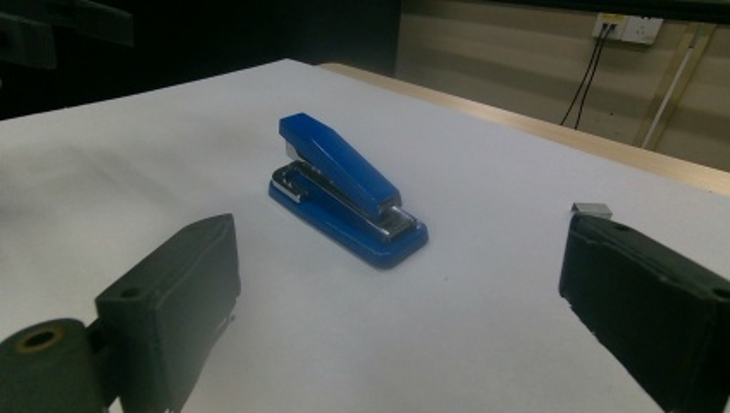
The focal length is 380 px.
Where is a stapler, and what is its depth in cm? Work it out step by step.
Location: (327, 186)
Endpoints: (313, 224), (369, 163)
Size in the image = sqrt((369 - 313)**2 + (224 - 163)**2) = 83 px
Actual size ~ 5.9 cm
Distance = focal length * actual size / size in the image = 380 * 5.9 / 83 = 27.0 cm
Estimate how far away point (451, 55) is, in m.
1.47
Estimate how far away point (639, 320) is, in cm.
7.0
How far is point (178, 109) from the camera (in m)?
0.46
